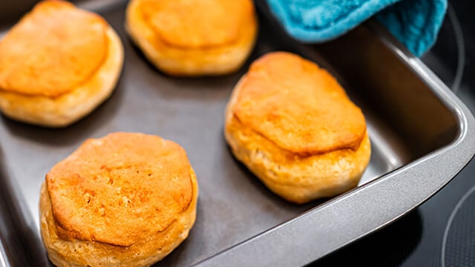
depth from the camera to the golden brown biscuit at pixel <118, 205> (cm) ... 36.9
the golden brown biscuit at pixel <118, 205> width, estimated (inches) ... 2.8
